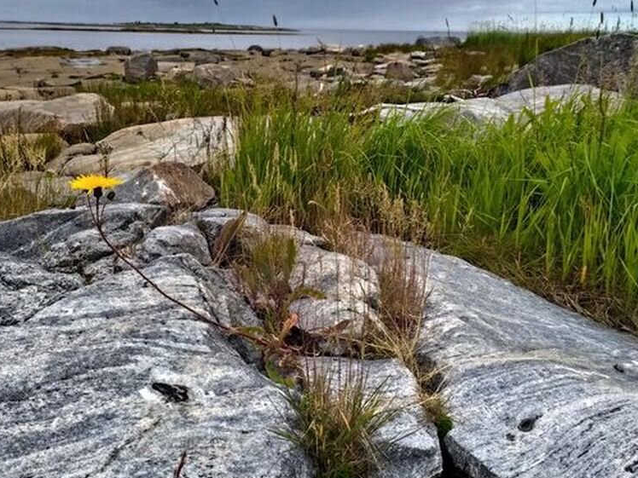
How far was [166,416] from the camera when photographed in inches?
106

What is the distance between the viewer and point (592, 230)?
455 centimetres

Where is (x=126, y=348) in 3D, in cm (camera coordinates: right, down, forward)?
(-80, 46, 302)

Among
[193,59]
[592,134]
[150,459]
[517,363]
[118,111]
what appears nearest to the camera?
[150,459]

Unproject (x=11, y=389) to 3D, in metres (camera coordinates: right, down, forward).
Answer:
(-1.18, 0.58, 2.76)

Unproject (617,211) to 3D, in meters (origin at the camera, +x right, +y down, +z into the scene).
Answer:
(1.93, -0.18, 4.84)

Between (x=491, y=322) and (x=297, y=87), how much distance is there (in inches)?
124

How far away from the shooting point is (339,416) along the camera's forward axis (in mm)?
2782

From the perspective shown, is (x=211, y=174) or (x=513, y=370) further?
(x=211, y=174)

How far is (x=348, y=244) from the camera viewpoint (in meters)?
4.12

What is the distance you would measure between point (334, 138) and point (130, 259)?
245 cm

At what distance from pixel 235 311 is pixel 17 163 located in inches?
118

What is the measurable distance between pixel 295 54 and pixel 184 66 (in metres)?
11.2

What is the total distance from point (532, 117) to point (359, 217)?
6.02 feet

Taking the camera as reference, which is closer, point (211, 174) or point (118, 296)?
point (118, 296)

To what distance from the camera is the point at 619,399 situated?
3.14 meters

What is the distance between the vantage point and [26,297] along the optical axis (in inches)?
139

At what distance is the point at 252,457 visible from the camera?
8.39 ft

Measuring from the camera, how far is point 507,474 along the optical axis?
113 inches

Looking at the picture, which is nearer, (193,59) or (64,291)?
(64,291)

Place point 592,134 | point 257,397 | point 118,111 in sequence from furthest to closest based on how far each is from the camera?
point 118,111 > point 592,134 > point 257,397

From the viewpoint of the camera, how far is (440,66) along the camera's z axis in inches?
727

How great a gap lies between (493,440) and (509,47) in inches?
745
